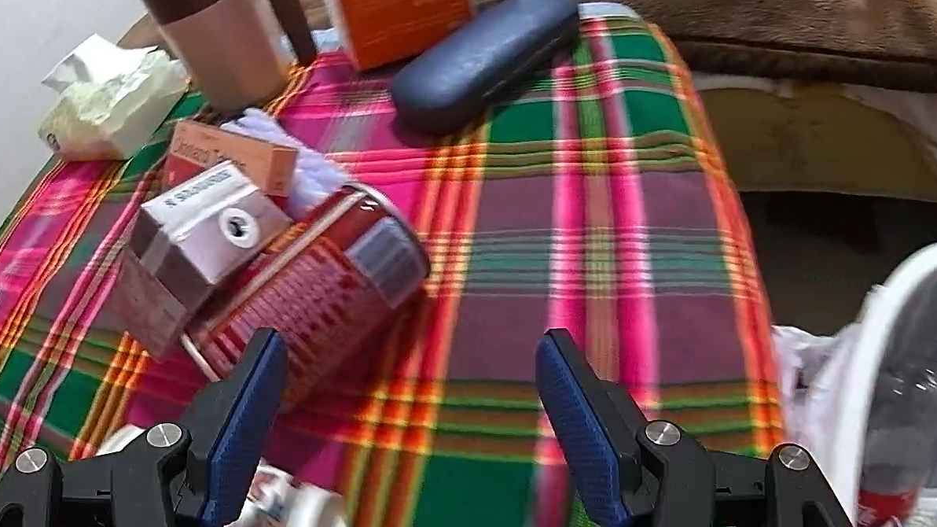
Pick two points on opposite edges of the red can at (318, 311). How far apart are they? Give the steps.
Real size: about 4.7 cm
Edges: (265, 252), (356, 353)
Size in pixels = sqrt((356 - 265)^2 + (353 - 252)^2) = 136 px
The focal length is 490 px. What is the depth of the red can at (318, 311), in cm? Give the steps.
Depth = focal length * real size / size in pixels = 490 * 4.7 / 136 = 16.9 cm
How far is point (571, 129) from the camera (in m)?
0.239
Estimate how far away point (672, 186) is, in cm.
19.4
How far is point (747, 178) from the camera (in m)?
0.479
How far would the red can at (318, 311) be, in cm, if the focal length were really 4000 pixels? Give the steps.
Depth = focal length * real size / size in pixels = 4000 * 4.7 / 136 = 138.2 cm
